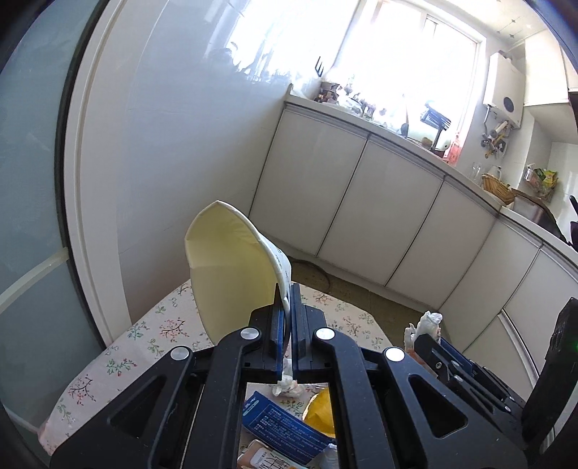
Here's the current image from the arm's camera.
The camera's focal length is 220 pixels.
1. Give me the depth of the spot at pixel 421,203.
87.0 cm
2. the spot at pixel 293,110 vs the spot at pixel 365,258, which is further away
The spot at pixel 365,258
3. From where the camera is, is the spot at pixel 217,94 the more distant one compared to the spot at pixel 434,90? Reply YES or NO.
NO
4. Looking from the camera, how much further away is the spot at pixel 391,63 than the spot at pixel 237,168?
35.9 cm
